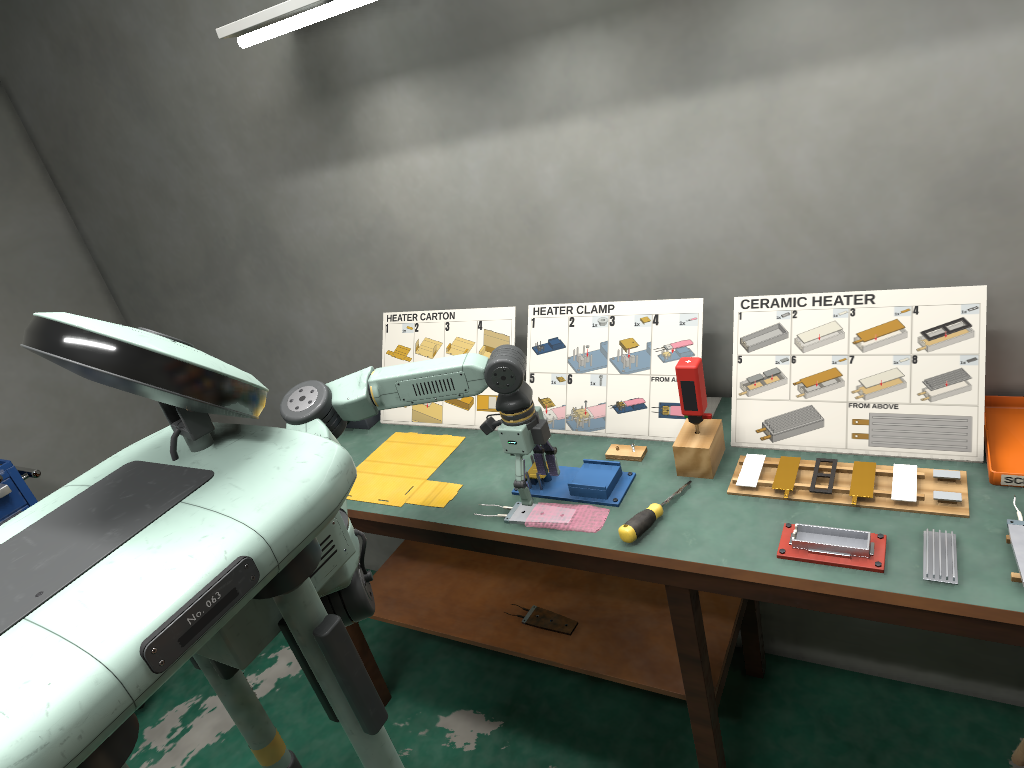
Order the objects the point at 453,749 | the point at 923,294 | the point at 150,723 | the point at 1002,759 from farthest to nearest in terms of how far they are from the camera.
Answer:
the point at 150,723, the point at 453,749, the point at 1002,759, the point at 923,294

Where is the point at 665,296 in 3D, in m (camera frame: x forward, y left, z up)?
(1.506, -0.340, 0.194)

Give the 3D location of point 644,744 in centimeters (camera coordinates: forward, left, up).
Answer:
(173.6, -33.8, -92.0)

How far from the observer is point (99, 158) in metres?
2.183

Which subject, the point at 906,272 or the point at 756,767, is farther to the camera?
the point at 756,767

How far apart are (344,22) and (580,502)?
118.9 cm

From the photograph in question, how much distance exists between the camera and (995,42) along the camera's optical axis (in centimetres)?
104.5

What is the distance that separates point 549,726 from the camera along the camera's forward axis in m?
1.847

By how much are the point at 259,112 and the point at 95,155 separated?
78.5 centimetres

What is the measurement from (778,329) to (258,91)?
140.5 centimetres

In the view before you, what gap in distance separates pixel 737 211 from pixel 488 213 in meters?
0.572

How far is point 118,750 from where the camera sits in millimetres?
553

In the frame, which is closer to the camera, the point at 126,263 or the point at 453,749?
the point at 453,749

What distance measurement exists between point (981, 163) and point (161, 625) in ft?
4.374

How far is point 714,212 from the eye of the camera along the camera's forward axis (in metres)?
1.367

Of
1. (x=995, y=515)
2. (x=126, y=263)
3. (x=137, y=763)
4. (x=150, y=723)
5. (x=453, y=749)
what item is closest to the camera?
(x=995, y=515)

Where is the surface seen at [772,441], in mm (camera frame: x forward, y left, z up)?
(1332, -510, -113)

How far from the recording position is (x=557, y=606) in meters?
1.740

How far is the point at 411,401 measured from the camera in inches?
47.52

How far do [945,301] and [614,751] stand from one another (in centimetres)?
131.2

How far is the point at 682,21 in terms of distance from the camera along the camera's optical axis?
122.7cm

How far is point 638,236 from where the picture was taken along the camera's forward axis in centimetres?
146.6

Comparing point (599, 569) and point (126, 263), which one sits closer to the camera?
point (599, 569)
